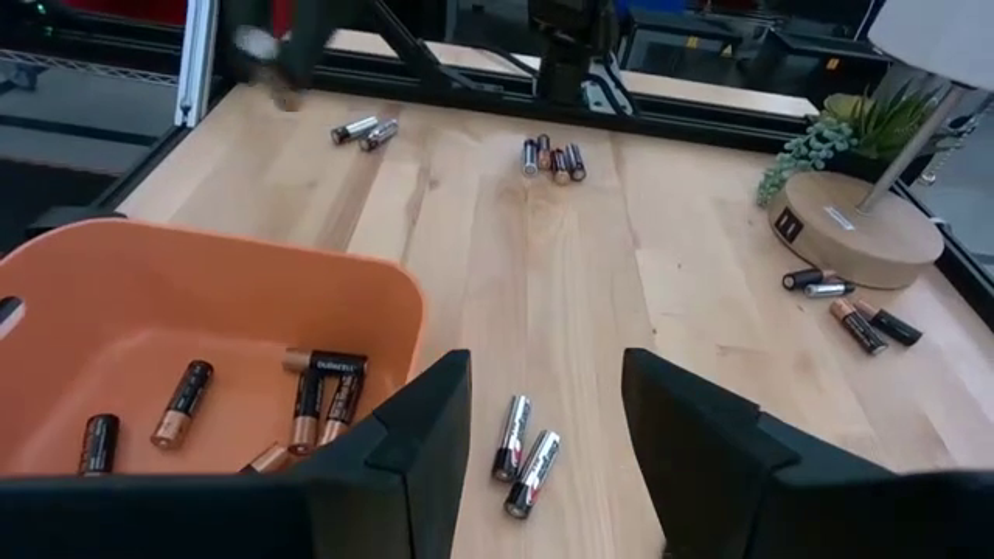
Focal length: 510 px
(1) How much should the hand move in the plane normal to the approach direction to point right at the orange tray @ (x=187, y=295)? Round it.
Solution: You'd move 20cm to the left and 6cm down.
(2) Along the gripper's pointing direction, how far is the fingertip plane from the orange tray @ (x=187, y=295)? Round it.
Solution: About 18cm, forward only.
